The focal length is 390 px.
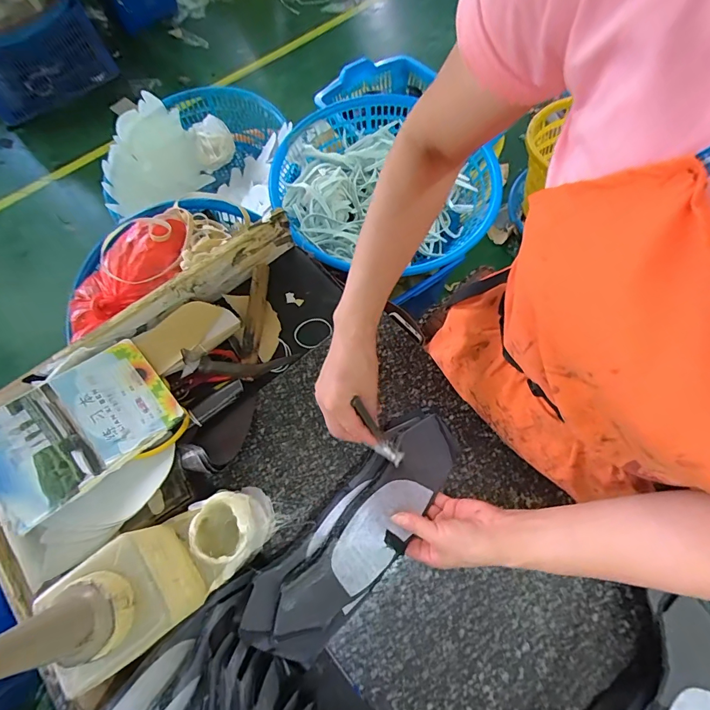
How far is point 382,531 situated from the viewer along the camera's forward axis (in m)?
0.431

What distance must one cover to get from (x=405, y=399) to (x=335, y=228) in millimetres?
502

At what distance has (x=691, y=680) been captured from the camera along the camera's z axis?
0.393 m

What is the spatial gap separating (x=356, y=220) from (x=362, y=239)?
1.853 ft

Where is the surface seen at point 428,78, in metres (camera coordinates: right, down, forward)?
(0.234, -0.887, 1.265)

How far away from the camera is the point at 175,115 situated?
3.656ft

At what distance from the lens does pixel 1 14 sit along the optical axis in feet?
4.613

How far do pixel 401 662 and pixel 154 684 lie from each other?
0.856 feet

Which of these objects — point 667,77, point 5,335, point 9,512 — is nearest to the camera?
point 667,77

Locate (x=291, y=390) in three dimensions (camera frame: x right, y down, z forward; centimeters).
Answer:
(-9.2, 5.2, 56.7)

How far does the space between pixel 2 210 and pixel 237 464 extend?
1.651 meters

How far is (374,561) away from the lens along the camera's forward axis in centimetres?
43.1

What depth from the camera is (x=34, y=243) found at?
1.529 meters

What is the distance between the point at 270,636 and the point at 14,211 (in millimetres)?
1815

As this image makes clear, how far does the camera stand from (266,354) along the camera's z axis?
607 millimetres

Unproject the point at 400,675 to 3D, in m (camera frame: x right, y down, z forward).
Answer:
(0.051, 0.360, 0.443)

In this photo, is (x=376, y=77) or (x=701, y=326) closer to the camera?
(x=701, y=326)

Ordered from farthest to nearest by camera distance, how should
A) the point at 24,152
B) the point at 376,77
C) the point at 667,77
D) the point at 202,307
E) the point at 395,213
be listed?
the point at 24,152 > the point at 376,77 > the point at 202,307 > the point at 395,213 > the point at 667,77

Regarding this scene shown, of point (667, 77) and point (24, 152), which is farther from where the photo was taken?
point (24, 152)

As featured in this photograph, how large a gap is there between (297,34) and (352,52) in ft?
0.834

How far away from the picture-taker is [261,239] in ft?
1.988

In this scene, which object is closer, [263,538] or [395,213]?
[395,213]

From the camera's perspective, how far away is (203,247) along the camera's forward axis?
29.50 inches
